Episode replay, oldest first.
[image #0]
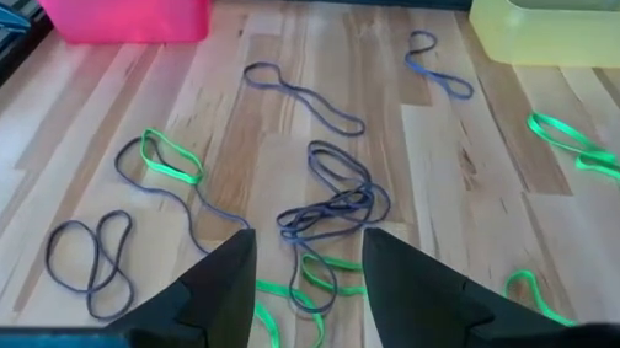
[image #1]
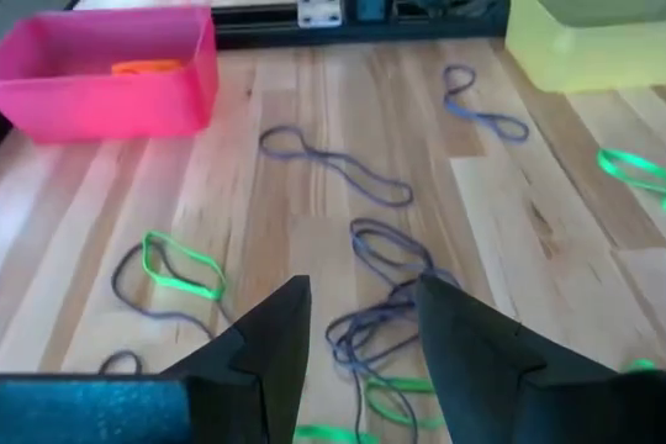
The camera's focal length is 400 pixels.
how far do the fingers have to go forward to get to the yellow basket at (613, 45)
approx. 11.2 inches

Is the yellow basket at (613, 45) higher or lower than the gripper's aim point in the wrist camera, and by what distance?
up 3.4 inches

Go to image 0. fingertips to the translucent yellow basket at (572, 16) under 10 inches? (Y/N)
N

